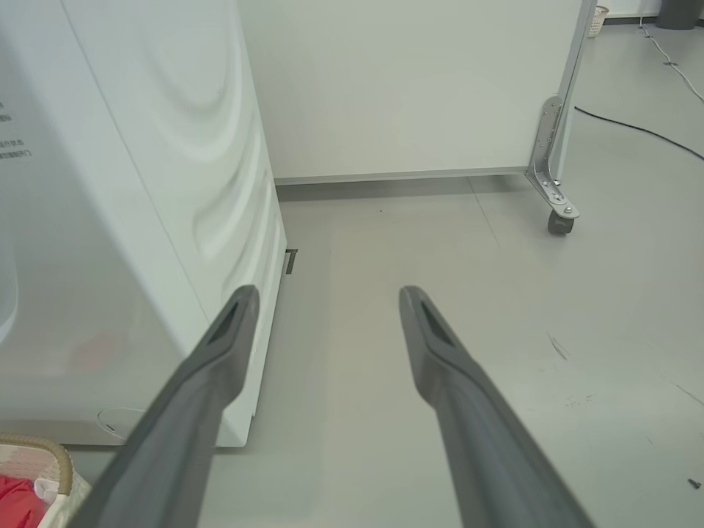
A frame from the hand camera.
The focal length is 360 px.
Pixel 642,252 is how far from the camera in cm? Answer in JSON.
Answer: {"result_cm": 78.7}
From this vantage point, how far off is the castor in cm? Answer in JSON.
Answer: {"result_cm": 80.5}
